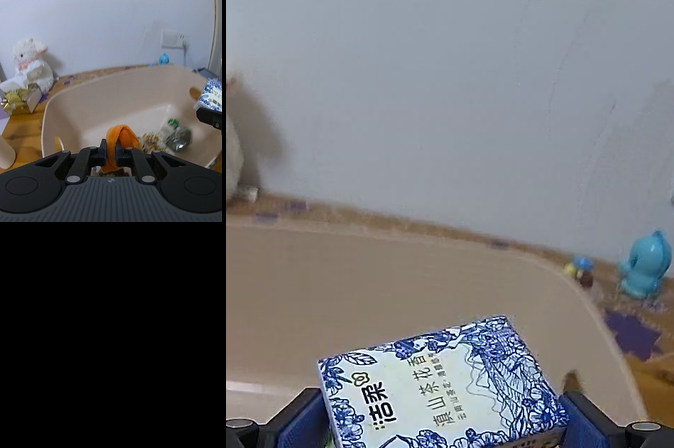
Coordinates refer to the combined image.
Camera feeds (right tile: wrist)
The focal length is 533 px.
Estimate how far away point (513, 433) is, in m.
0.122
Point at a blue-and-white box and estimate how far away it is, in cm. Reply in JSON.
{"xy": [441, 406], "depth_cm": 12.8}
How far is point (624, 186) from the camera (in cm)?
55.9
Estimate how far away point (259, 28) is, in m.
0.559
